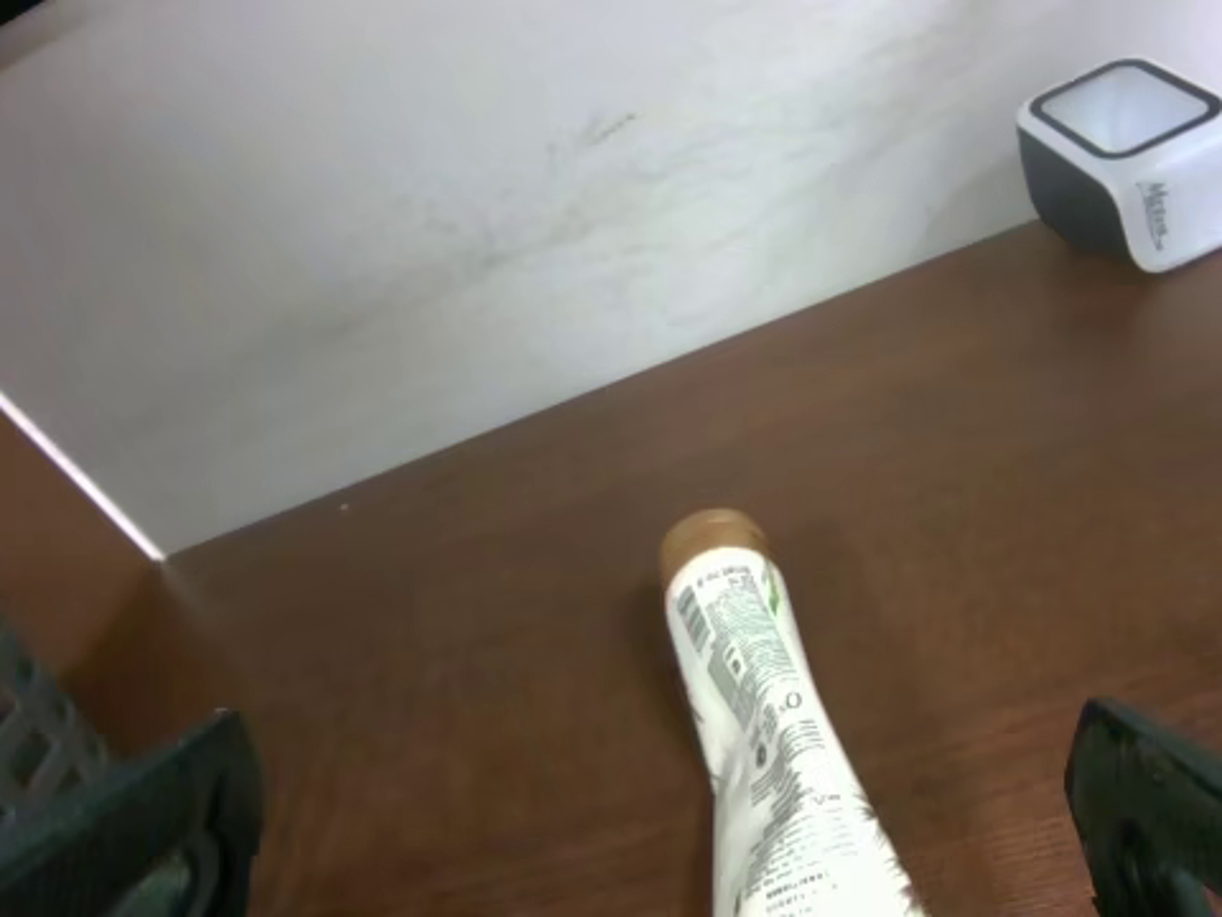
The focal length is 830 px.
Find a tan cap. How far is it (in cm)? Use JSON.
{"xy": [709, 531], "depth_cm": 33.3}
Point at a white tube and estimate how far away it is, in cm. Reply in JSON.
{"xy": [805, 862], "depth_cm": 21.4}
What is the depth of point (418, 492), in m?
0.62
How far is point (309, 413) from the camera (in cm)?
65.6
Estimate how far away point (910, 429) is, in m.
0.43
